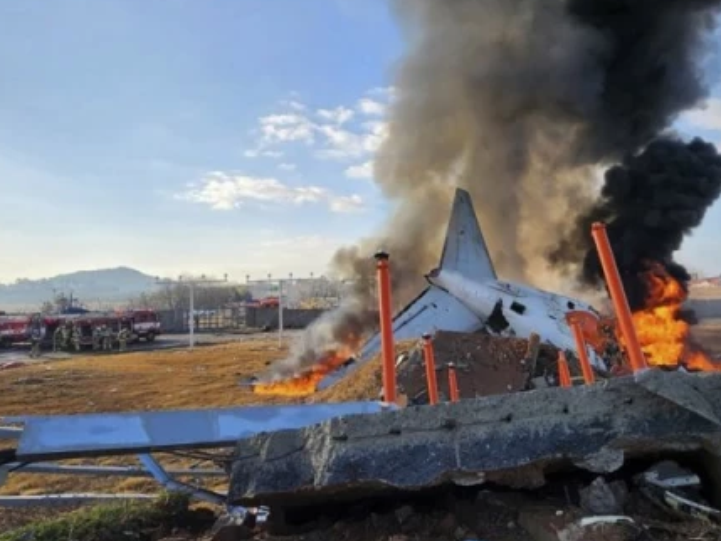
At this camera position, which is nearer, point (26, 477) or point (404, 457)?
point (404, 457)

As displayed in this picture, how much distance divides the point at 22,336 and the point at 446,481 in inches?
1458

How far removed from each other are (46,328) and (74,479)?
97.5 feet

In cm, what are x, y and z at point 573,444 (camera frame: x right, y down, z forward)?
(108, 88, 290)

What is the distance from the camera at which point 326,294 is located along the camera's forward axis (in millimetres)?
70195

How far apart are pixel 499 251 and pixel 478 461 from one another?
18216 mm

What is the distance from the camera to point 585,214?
19829mm

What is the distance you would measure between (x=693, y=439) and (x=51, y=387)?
18042mm

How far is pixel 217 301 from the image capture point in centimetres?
7405

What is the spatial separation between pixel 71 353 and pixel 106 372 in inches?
464

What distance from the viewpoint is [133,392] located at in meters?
15.7

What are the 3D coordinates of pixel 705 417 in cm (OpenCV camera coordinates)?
(171, 73, 283)

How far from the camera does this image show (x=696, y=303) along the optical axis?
1428 inches

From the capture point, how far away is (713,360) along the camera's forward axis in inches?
602

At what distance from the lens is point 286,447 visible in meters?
3.34

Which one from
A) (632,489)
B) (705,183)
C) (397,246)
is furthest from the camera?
(397,246)

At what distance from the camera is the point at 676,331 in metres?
16.7

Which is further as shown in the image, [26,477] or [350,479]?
[26,477]

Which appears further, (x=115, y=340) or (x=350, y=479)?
(x=115, y=340)

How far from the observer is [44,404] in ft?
47.0

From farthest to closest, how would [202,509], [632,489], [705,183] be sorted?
[705,183], [202,509], [632,489]

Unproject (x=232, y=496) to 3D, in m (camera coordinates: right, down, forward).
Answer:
(-0.73, 1.29, 3.32)

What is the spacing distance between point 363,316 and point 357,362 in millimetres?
4547
